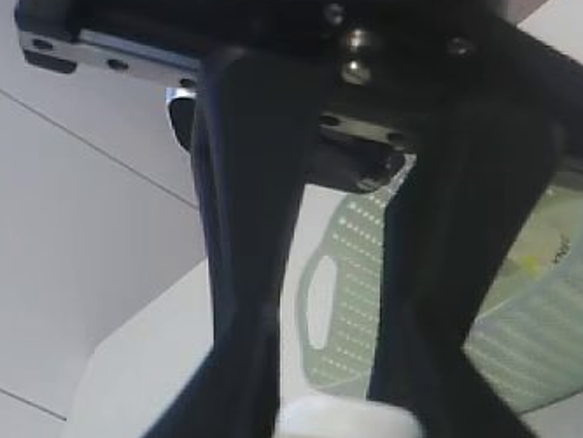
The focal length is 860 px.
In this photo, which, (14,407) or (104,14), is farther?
(14,407)

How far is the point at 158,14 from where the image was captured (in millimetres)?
157

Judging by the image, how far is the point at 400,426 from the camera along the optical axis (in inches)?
3.55

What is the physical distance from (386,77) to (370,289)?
15.74 inches

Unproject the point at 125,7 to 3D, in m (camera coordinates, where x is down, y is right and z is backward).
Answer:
(-0.039, -0.031, -0.156)

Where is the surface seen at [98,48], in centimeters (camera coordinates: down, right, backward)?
(-3.2, -3.6, -16.1)

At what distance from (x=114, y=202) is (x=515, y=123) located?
3.581 feet

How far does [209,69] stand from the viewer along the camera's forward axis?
0.522 ft

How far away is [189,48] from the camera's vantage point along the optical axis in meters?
0.16

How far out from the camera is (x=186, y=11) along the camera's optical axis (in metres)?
0.16

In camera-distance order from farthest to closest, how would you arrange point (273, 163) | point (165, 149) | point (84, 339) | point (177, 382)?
point (165, 149) > point (84, 339) > point (177, 382) > point (273, 163)

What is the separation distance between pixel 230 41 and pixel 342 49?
0.02m

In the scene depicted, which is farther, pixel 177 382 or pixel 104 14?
pixel 177 382

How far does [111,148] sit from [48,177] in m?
0.12

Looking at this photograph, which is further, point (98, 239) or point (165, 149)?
point (165, 149)

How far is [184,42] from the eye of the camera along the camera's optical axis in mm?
160

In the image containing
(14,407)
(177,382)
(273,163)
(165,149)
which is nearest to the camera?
(273,163)

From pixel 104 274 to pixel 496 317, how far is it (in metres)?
0.84

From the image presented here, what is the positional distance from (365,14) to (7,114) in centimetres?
107.8

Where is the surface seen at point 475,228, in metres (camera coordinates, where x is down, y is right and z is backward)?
(0.002, 0.033, -0.154)

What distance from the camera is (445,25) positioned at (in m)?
0.16

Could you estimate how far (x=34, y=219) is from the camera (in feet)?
3.66

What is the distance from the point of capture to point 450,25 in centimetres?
15.7
